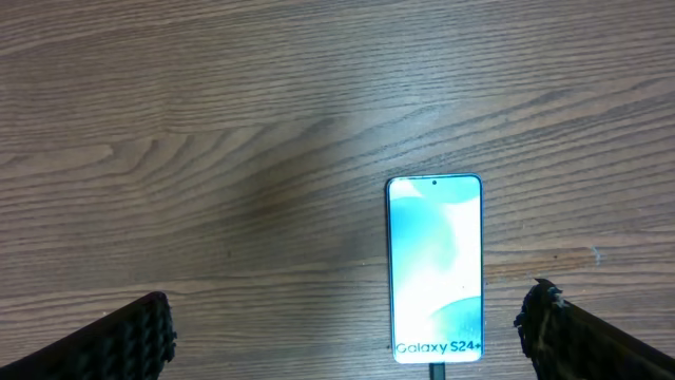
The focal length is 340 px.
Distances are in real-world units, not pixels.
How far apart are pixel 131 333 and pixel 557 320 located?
3.85 inches

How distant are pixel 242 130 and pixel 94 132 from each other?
0.411ft

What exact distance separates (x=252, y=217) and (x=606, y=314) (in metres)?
0.31

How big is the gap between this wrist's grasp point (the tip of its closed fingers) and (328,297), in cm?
20.5

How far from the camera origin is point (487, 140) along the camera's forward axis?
27.4cm

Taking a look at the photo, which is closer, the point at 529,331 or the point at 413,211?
the point at 529,331

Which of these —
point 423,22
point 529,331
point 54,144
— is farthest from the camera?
point 54,144

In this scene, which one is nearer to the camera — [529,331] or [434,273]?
[529,331]

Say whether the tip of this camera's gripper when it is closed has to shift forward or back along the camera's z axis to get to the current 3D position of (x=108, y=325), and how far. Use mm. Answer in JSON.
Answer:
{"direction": "back", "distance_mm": 24}

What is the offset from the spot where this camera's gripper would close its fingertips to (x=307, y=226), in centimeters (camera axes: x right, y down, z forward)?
(-2.5, -0.4, 19.1)

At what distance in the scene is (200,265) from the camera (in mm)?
293

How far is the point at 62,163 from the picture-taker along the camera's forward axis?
28.7 centimetres

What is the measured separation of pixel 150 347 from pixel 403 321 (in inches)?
9.26

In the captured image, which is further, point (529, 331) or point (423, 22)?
point (423, 22)

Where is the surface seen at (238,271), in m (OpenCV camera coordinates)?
(-0.085, 0.069, 0.293)

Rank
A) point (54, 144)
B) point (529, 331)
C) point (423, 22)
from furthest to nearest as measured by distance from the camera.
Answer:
point (54, 144) > point (423, 22) > point (529, 331)

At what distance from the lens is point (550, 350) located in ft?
0.27

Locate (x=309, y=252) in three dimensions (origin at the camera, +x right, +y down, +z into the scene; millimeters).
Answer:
(-24, 52, 289)

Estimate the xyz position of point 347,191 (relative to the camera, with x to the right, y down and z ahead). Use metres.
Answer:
(0.007, 0.001, 0.282)

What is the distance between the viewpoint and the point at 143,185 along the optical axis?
28.7cm

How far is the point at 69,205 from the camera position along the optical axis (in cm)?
29.1

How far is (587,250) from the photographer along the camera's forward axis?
281mm

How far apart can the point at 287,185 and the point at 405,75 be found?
129 millimetres

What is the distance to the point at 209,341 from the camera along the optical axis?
300 millimetres

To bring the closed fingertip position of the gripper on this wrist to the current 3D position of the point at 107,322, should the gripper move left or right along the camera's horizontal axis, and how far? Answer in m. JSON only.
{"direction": "left", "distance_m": 0.049}

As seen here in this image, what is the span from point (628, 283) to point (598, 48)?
193 millimetres

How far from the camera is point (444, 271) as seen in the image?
0.28 meters
